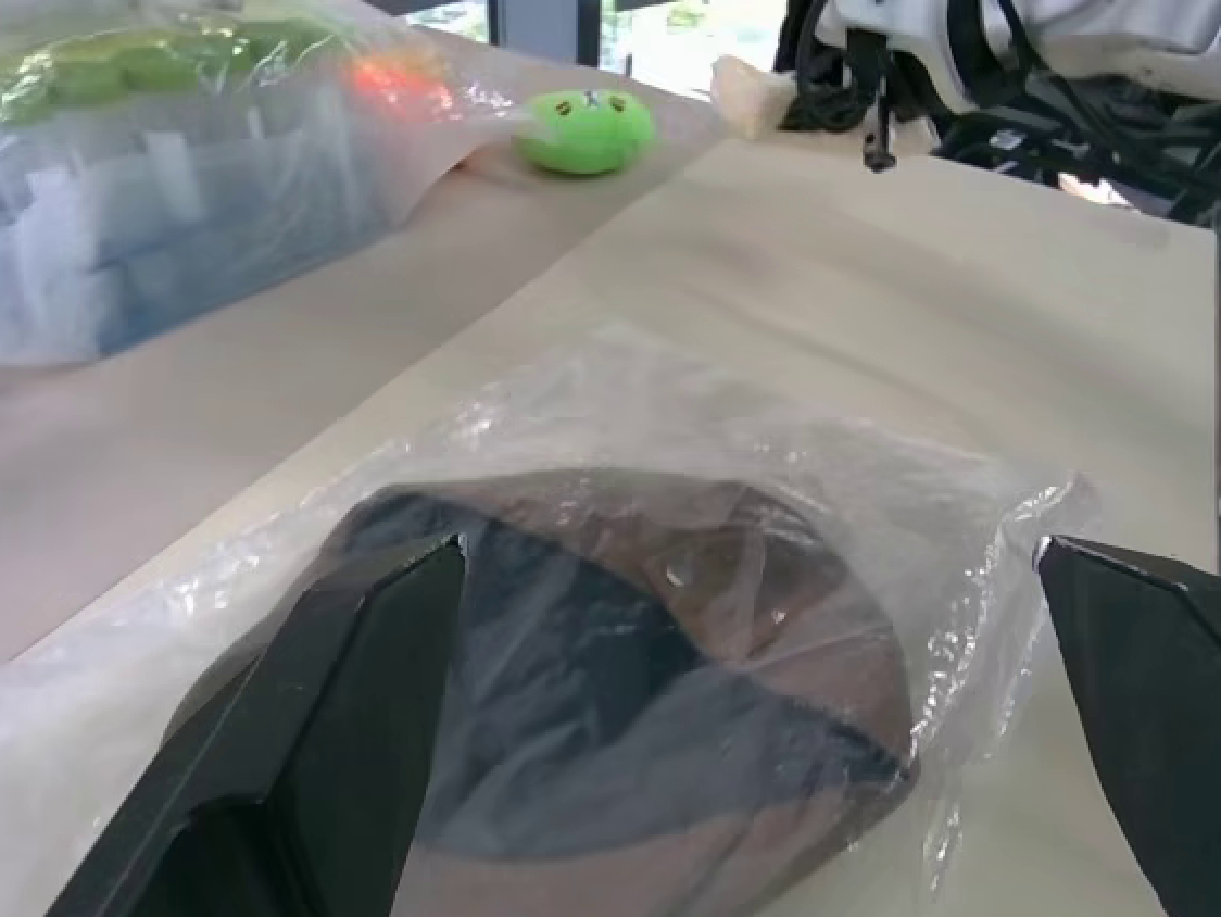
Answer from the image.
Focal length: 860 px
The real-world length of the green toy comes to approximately nine centimetres.
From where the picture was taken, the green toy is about fifty-seven centimetres away.
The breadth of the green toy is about five centimetres.
